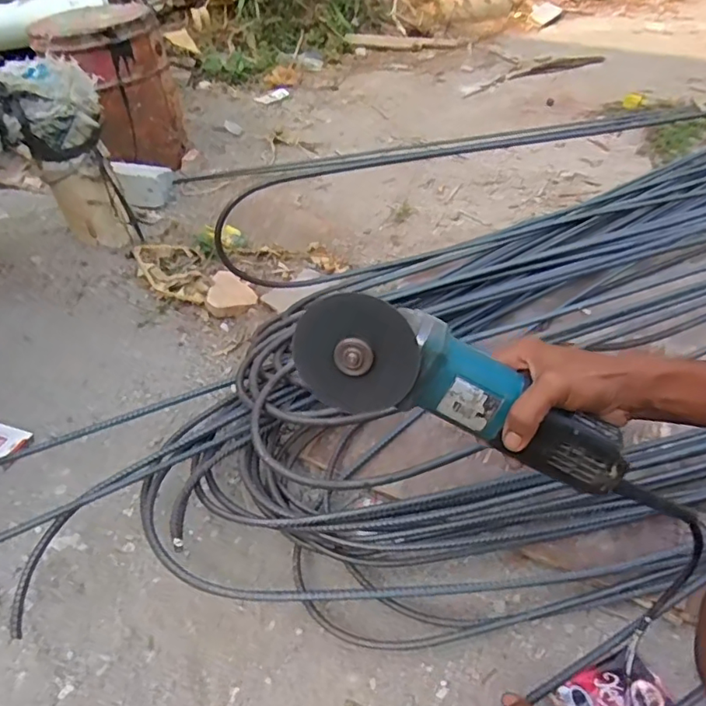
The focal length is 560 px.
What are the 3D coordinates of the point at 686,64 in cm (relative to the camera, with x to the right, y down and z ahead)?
(116.9, -101.1, 194.7)

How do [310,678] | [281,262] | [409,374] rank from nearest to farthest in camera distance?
[409,374] → [310,678] → [281,262]

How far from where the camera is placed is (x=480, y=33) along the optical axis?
2.341 m

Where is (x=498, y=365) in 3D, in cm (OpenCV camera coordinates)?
(11.8, 1.0, 45.3)

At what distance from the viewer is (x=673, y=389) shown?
41.9cm

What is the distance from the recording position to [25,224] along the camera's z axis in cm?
116.5

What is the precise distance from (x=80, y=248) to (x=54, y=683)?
0.816 meters

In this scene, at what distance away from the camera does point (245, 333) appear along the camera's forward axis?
928 millimetres

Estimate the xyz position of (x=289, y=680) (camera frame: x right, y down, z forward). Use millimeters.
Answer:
(-64, 330, 561)

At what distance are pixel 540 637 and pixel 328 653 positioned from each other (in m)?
0.228

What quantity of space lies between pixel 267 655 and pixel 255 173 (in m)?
1.130

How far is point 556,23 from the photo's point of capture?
2.435m

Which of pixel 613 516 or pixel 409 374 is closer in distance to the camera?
pixel 409 374

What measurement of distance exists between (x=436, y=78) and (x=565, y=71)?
43.0 cm

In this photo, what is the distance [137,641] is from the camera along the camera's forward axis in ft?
1.880

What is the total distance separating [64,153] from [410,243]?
2.177ft

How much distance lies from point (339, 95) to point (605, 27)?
1310 mm

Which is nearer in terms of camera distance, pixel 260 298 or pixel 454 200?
pixel 260 298

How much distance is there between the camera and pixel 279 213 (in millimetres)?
1258

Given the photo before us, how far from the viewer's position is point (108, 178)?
41.29 inches

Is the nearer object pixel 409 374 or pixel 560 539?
pixel 409 374

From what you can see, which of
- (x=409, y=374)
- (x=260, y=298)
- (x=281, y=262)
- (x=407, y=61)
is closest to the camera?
(x=409, y=374)

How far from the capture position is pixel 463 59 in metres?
2.064
